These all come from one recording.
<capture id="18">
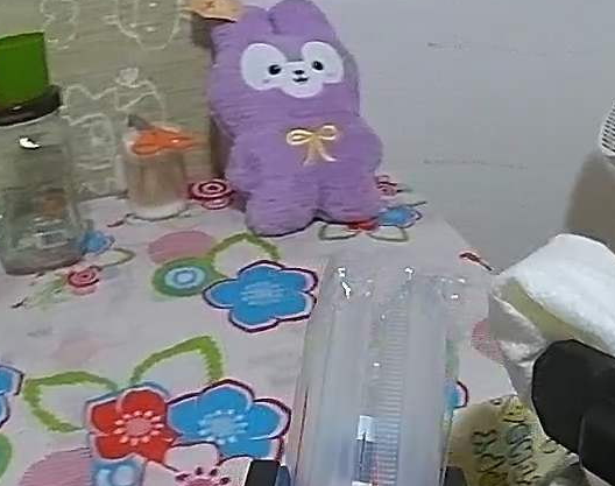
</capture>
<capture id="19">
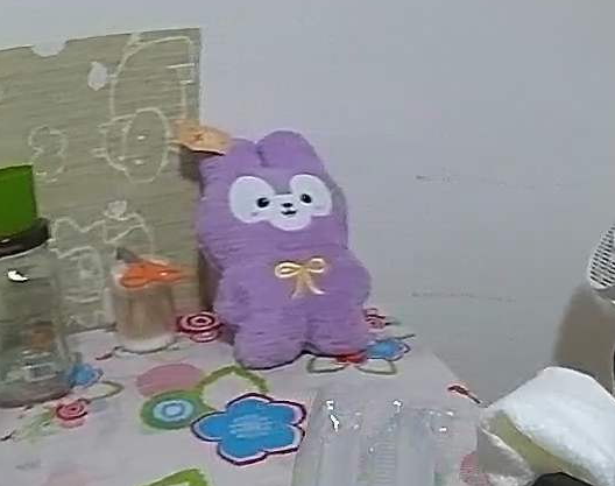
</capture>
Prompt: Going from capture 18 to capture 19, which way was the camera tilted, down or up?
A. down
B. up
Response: B. up

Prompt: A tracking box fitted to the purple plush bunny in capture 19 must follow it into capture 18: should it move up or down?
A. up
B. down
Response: A. up

